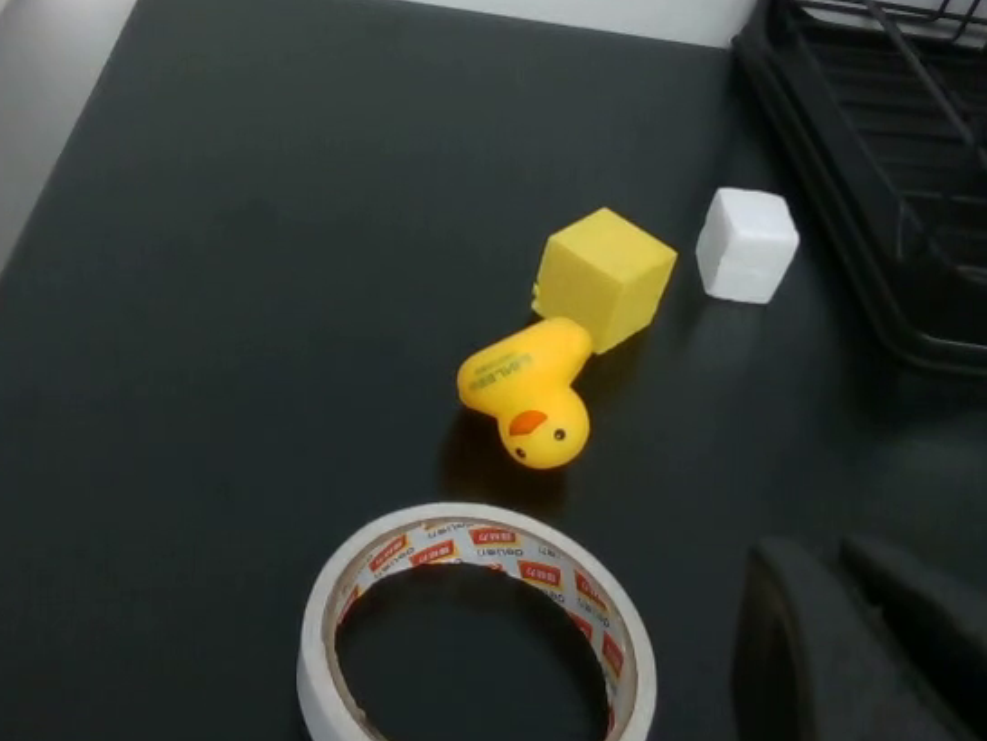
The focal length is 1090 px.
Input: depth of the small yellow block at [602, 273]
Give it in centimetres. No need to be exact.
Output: about 41 cm
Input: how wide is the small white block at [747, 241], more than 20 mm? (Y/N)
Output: Y
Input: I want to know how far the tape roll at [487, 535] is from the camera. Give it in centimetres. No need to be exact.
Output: about 33 cm
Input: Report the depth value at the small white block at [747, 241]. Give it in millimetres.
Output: about 451 mm
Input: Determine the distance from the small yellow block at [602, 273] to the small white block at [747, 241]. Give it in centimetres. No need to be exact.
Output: about 8 cm
